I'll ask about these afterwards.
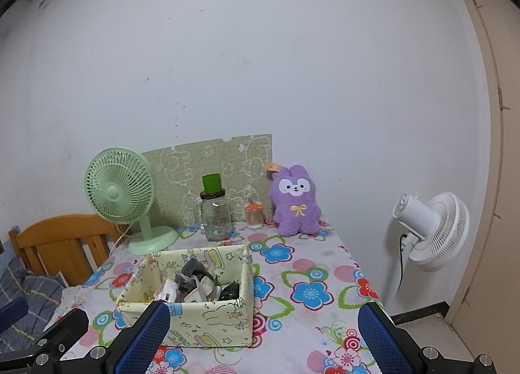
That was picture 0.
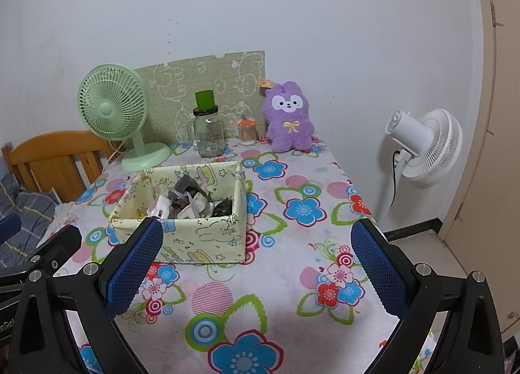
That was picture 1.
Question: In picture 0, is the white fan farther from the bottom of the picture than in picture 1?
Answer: No

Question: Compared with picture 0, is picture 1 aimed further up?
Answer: No

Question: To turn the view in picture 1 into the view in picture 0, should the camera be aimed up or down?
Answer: Up

